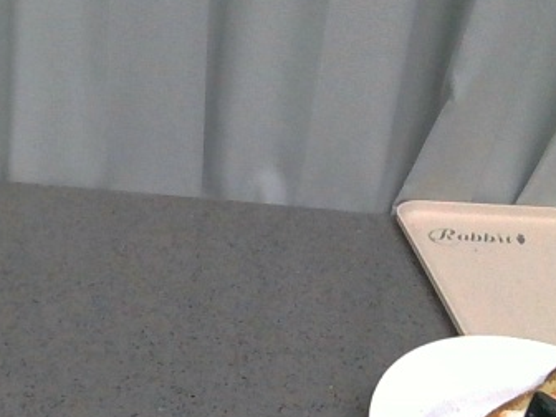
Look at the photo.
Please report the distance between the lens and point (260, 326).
52.0 cm
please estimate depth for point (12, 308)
50.0 cm
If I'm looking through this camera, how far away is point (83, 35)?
61.9 cm
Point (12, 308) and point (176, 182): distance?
24.4 cm
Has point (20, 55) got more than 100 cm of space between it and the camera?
No
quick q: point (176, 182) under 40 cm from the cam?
No
